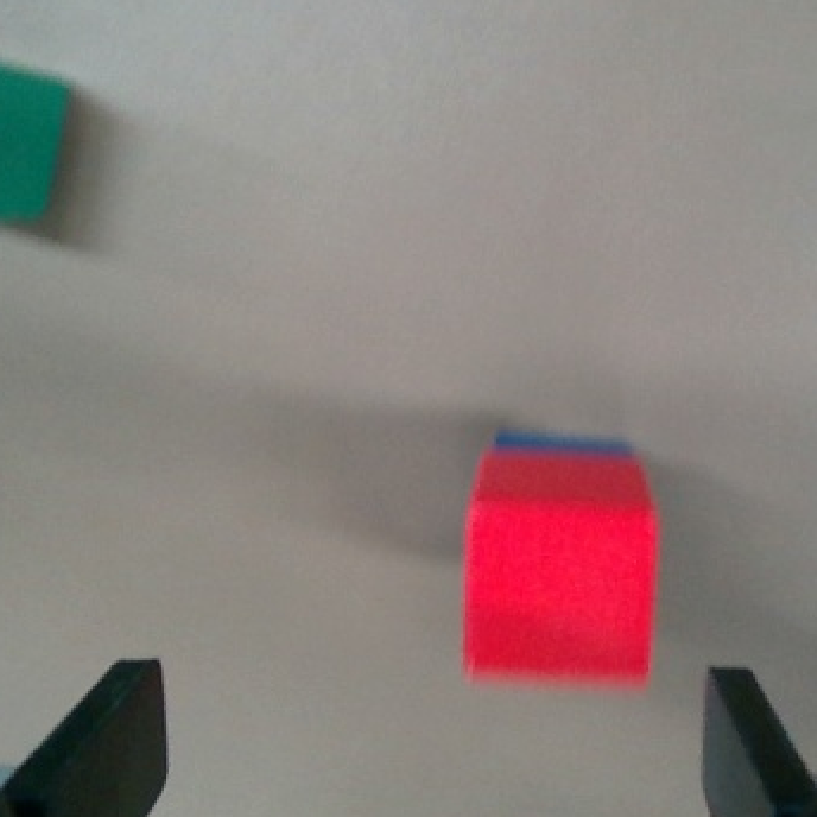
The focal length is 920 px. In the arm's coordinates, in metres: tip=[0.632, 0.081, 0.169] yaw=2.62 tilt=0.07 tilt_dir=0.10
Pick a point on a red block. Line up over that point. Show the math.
Red block: at (559, 518)
Spot straight below the gripper: (476, 539)
Error right in the picture: about 0.022 m
Error up in the picture: about 0.006 m
Picture right, in the arm's axes = (cos(yaw), sin(yaw)) = (cos(2.62), sin(2.62)) = (-0.867, 0.498)
Picture up, in the arm's axes = (-sin(yaw), cos(yaw)) = (-0.498, -0.867)
Move = error right * picture right + error up * picture up = 0.022 * (-0.867, 0.498) + 0.006 * (-0.498, -0.867) = (-0.022, 0.006) m
Target = tip + move = (0.632, 0.081) + (-0.022, 0.006) = (0.610, 0.087) m
Distance to move = sqrt((-0.022)^2 + 0.006^2) = 0.023 m
Lined up already (within 0.02 m)? 0.023 >= 0.02, so no
